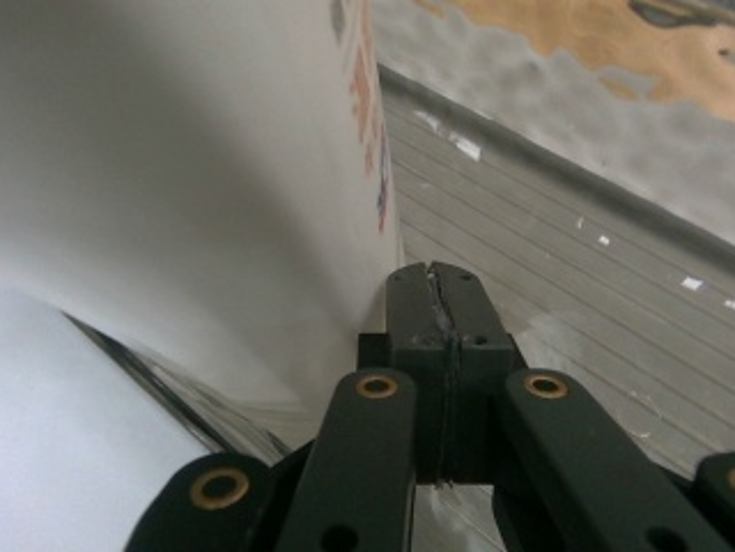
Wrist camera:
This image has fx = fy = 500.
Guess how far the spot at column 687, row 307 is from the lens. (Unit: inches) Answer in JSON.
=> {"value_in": 6.5}
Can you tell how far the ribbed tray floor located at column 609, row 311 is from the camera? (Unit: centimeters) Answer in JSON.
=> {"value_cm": 16.8}
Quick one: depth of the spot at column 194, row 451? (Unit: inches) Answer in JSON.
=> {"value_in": 6.6}
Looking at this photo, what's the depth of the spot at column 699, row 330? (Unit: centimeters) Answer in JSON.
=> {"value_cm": 16.1}
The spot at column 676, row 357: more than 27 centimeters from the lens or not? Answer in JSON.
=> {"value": false}
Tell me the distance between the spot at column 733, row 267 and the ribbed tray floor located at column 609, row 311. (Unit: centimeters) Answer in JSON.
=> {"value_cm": 4.7}
